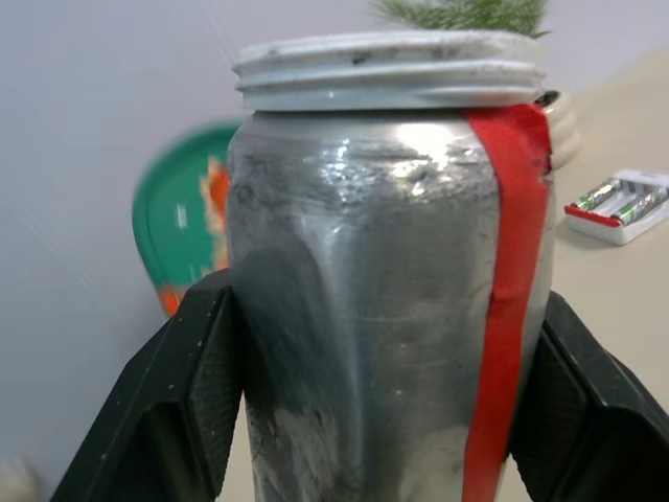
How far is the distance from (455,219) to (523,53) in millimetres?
26

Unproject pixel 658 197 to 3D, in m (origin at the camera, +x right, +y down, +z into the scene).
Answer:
(0.314, -0.053, 0.395)

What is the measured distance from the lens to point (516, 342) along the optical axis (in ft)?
0.21

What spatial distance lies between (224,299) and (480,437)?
50 mm

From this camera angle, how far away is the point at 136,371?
0.205 ft

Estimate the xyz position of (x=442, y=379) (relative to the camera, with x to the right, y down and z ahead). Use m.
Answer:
(0.016, 0.019, 0.060)

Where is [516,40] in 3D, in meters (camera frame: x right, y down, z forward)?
(0.026, -0.030, 0.057)

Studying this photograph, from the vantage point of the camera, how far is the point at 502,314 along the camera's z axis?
0.06 m

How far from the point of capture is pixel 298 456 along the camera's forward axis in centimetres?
7.5

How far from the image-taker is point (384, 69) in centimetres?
5.5

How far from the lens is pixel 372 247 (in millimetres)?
55

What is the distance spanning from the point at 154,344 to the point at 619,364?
0.07m

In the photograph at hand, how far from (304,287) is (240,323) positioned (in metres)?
0.02

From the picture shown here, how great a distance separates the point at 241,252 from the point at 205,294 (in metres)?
0.01

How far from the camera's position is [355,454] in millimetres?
64

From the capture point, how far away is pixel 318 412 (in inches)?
2.60

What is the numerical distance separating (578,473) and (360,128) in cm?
6.1

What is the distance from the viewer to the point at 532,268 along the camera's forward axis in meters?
0.06
